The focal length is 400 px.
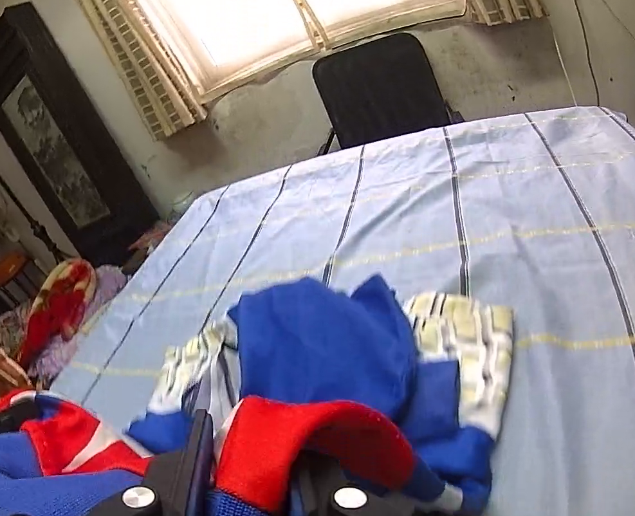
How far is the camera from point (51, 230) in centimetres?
195.5

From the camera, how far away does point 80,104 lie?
152.7 centimetres

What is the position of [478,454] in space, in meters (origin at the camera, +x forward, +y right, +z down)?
(0.214, 0.108, 0.117)

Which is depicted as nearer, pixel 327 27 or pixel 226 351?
pixel 226 351

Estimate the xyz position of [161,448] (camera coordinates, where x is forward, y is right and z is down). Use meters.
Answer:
(0.300, -0.134, 0.167)

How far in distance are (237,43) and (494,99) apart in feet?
3.297

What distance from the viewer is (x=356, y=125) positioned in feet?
4.610

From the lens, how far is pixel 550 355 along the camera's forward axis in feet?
0.881

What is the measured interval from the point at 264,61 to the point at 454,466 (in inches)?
60.40

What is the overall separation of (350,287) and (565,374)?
24.7cm

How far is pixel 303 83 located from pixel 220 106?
375 mm

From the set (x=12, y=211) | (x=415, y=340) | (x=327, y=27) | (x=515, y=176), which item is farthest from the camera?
(x=12, y=211)

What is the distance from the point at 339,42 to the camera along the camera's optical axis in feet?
4.219

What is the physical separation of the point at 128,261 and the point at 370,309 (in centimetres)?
156.8

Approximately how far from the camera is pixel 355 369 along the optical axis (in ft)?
0.952

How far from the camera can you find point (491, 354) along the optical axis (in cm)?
28.0

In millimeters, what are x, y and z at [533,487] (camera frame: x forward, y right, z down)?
(195, 147, 134)

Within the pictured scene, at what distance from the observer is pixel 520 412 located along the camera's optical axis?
24.2cm

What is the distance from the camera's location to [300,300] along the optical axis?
36.3 cm

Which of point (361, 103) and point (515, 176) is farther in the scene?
point (361, 103)

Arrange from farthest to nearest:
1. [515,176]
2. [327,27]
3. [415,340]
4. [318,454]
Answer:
[327,27] > [515,176] > [415,340] > [318,454]

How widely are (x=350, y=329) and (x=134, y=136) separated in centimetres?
174.8

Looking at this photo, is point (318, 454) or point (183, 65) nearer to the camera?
point (318, 454)
